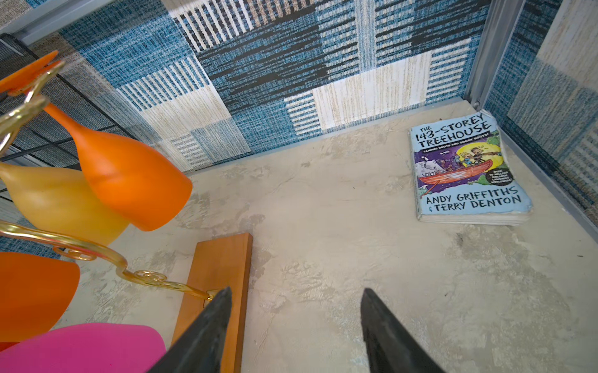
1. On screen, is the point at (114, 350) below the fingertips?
Yes.
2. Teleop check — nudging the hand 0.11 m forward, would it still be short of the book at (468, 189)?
yes
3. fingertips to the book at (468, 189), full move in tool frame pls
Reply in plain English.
Move 0.263 m right, 0.063 m down and 0.226 m forward.
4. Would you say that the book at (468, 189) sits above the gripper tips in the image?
Yes.
